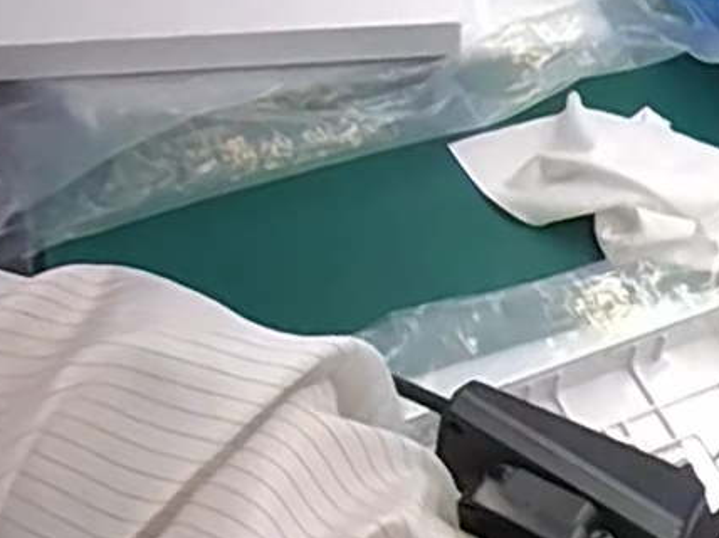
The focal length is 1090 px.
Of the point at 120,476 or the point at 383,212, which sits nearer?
the point at 120,476

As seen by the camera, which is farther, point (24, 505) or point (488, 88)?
point (488, 88)

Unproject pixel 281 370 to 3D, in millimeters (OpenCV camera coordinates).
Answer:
(-19, 24, 270)

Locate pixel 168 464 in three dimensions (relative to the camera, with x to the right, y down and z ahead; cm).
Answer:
(-4.4, 4.5, 26.1)

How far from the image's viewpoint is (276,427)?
0.272m

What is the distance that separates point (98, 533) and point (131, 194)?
0.216m

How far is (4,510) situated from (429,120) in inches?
9.99

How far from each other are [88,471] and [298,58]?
0.258 metres

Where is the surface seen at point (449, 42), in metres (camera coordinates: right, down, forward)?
(0.040, -0.101, 0.477)

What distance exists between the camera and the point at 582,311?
1.300 ft

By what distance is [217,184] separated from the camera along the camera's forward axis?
45.8 cm

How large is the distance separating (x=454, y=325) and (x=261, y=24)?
0.555 feet

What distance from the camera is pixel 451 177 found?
18.39 inches

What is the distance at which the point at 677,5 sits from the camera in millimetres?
502

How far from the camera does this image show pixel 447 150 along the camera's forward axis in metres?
0.467

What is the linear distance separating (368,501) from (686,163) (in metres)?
0.231

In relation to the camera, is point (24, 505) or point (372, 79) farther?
point (372, 79)

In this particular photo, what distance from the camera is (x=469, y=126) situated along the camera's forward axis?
1.542 feet

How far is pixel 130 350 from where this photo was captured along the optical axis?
265 mm

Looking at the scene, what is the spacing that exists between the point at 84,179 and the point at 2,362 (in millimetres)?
178

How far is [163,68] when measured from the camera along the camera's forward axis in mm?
476
